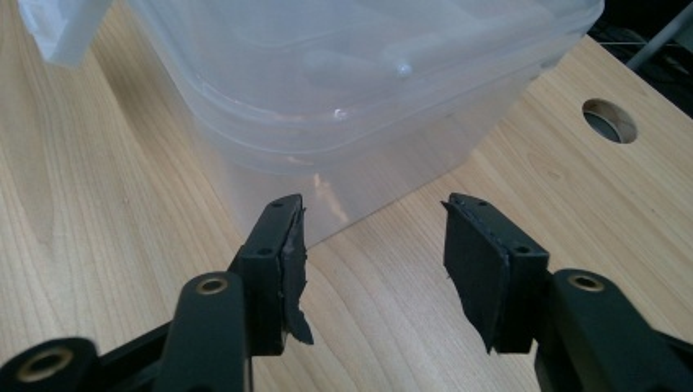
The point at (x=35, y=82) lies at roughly 22.0 cm from the camera.
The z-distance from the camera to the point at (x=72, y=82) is 22.5 cm.
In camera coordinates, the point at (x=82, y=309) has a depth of 16.4 cm.
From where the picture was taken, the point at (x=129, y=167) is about 20.3 cm away.
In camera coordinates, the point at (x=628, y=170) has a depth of 27.3 cm.
